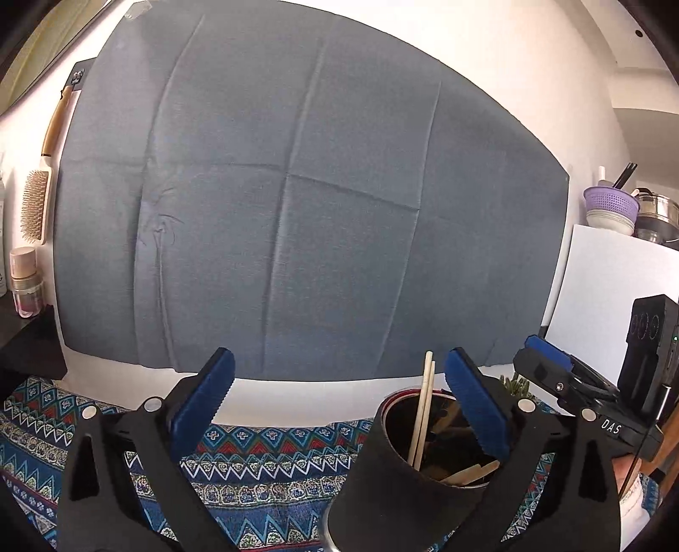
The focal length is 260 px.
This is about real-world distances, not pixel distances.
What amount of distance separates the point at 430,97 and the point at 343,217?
10.36 inches

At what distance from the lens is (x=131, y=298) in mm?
283

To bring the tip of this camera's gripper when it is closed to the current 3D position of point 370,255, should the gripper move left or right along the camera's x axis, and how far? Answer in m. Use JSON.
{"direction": "right", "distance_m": 0.046}

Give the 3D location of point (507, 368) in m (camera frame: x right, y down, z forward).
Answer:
(0.493, 0.266, 0.615)

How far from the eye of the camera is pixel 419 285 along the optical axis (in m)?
0.421

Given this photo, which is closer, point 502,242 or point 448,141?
point 448,141

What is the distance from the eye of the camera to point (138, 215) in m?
0.262

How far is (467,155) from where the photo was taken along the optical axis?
0.394 meters

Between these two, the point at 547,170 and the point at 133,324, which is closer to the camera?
the point at 133,324

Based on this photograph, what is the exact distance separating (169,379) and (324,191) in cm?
36.7

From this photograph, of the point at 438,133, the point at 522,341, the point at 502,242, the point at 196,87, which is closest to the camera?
the point at 196,87

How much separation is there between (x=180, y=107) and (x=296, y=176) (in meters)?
0.193

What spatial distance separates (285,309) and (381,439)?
25.7cm

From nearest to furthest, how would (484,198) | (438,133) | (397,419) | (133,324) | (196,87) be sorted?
(397,419)
(196,87)
(133,324)
(438,133)
(484,198)

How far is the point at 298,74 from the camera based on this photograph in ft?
0.914

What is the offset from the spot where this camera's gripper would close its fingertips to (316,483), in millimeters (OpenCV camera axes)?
(-24, 188, 87)

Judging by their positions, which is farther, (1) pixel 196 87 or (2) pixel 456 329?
(2) pixel 456 329

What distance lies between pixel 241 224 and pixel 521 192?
22.54 inches

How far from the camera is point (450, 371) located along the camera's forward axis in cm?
10.3

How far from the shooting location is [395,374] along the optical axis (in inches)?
18.28

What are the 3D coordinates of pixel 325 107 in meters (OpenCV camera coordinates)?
(-0.017, -0.231, 0.304)

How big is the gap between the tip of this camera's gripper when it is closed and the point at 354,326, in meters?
0.276

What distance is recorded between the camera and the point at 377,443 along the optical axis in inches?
5.02

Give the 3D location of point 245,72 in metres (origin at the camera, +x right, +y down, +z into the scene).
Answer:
(-0.125, -0.275, 0.255)

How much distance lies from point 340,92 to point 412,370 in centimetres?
49.6

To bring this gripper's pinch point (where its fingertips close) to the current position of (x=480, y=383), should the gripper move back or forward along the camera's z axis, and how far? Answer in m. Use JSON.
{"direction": "back", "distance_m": 0.051}

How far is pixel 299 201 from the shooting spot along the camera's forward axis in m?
0.326
